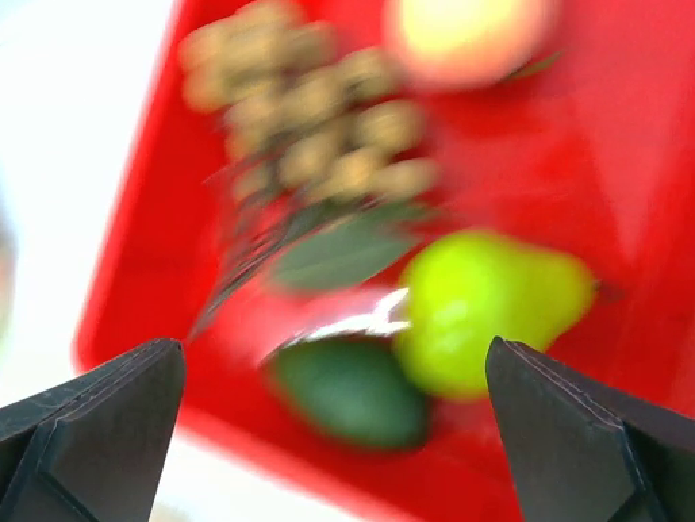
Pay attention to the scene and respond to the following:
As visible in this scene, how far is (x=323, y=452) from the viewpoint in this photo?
25.6cm

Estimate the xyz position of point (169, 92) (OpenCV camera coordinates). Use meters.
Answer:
(-0.096, -0.090, 0.285)

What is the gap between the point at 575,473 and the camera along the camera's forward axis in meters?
0.094

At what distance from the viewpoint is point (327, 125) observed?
0.895ft

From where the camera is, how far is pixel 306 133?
0.273 meters

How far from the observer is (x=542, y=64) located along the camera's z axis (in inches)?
11.63

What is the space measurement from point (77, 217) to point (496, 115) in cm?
30.4

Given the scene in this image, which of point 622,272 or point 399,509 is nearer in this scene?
point 399,509

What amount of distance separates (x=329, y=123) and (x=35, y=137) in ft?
0.912

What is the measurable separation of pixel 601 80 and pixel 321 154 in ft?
0.507

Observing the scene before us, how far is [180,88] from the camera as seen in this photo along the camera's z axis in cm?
28.9

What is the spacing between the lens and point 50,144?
409 millimetres

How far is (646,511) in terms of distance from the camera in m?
0.072

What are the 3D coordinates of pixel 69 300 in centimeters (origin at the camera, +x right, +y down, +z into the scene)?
(-20.6, 3.0, 38.8)

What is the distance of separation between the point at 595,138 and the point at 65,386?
0.903 ft

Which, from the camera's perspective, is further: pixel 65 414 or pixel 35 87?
pixel 35 87

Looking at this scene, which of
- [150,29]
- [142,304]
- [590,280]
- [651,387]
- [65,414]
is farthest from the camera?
[150,29]

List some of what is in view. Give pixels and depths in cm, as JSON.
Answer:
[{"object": "red tray", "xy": [663, 157], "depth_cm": 27.1}, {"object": "light green fruit", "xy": [487, 306], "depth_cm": 22.7}, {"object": "yellowish fruit", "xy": [467, 15], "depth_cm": 24.7}]
